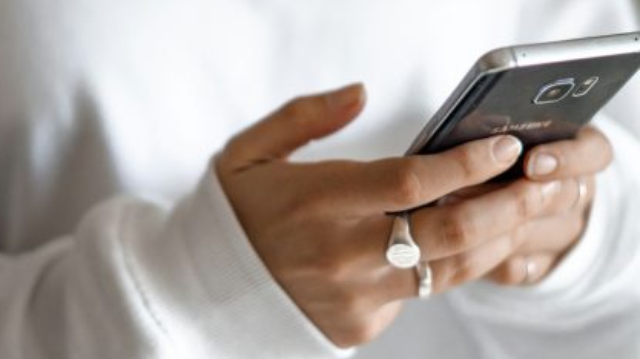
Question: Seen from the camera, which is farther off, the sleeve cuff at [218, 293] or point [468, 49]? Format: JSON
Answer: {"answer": "point [468, 49]"}

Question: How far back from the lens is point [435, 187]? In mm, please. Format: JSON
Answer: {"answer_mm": 437}

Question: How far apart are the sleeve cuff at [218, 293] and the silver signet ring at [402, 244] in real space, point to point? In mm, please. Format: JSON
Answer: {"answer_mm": 84}

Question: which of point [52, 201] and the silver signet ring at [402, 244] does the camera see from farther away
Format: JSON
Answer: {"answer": "point [52, 201]"}

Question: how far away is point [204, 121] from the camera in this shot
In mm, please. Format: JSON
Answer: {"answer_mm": 564}

